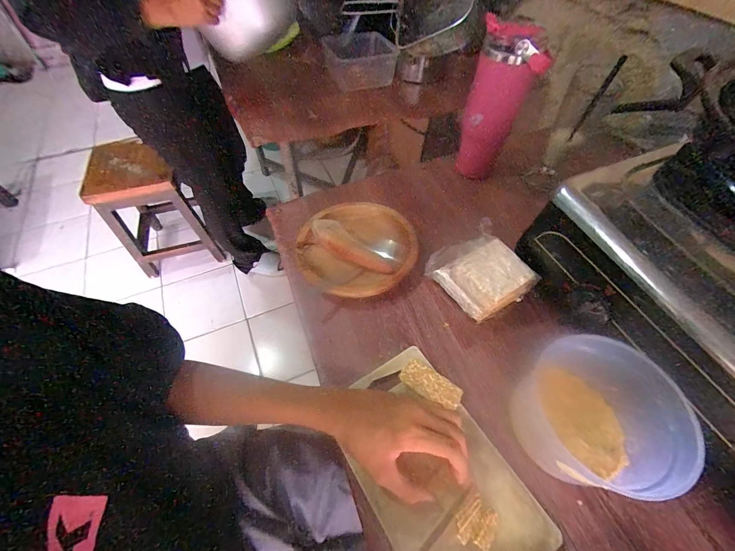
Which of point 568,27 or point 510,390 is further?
point 568,27

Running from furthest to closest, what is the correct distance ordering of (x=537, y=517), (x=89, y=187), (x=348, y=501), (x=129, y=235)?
(x=129, y=235) → (x=89, y=187) → (x=348, y=501) → (x=537, y=517)

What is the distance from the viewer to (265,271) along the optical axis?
1400mm

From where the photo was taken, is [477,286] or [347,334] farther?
[347,334]

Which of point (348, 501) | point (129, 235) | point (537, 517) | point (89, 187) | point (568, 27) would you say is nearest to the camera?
point (537, 517)

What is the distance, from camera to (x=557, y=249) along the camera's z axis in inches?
16.53

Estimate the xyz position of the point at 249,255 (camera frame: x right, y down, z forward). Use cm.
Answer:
(-54.1, -9.3, 144.1)

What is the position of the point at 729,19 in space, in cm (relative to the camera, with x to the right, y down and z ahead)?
(61.0, -43.3, 53.1)

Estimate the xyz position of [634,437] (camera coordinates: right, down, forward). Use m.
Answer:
(0.295, 0.179, 0.348)

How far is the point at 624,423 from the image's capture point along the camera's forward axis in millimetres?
363

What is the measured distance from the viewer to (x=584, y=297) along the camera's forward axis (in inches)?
16.29

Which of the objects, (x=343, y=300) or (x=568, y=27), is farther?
(x=568, y=27)

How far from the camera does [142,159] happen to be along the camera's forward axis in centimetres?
127.5

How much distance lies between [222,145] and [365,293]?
2.588 ft

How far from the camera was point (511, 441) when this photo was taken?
0.375 meters

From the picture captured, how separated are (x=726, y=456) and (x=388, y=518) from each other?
320 mm

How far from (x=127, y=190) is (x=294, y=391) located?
114.4 centimetres

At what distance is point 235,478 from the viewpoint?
39.5 cm

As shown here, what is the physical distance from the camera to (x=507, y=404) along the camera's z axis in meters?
0.397

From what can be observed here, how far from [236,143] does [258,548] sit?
0.965 meters

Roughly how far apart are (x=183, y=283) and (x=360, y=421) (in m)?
1.369

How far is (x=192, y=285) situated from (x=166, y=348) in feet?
3.809

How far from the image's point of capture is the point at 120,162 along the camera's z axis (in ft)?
4.154
